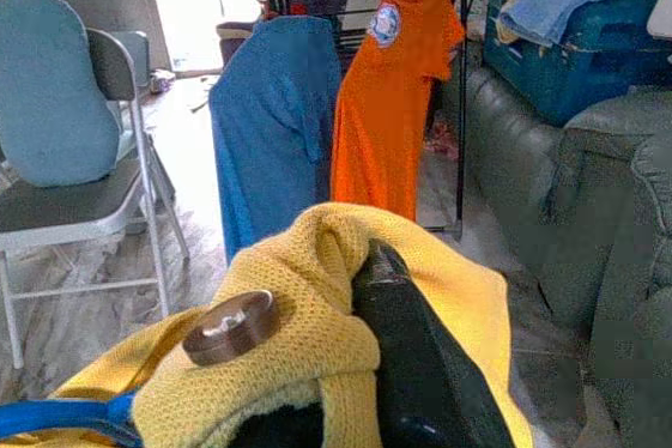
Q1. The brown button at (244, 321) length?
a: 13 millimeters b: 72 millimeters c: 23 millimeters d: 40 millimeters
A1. a

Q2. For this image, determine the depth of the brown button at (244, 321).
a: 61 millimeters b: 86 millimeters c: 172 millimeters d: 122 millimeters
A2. a

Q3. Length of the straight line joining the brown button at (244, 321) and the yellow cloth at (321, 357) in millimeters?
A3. 10 millimeters

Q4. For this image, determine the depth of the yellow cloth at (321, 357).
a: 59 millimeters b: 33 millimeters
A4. a

